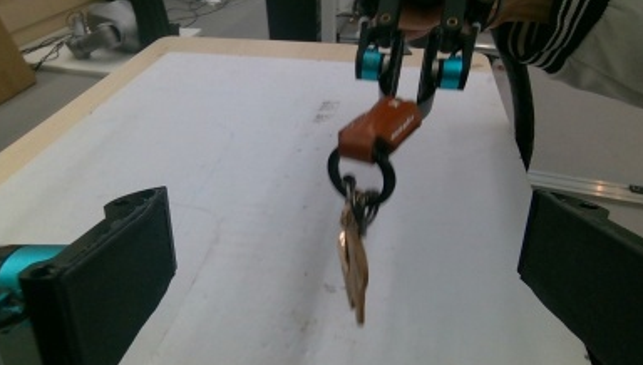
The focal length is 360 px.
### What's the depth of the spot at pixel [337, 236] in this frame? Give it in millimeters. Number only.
298

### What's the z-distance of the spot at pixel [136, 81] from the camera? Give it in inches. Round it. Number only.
20

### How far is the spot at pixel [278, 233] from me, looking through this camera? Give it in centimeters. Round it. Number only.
30

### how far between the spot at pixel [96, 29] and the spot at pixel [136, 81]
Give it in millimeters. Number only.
2034

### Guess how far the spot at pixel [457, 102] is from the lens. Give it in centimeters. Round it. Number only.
46

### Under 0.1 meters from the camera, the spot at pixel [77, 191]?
No

